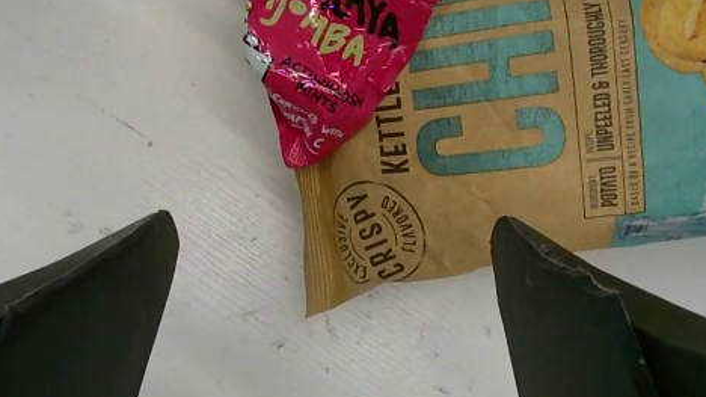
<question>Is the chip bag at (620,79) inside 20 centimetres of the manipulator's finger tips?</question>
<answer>Yes.</answer>
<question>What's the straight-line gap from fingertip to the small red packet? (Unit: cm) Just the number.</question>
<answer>10</answer>
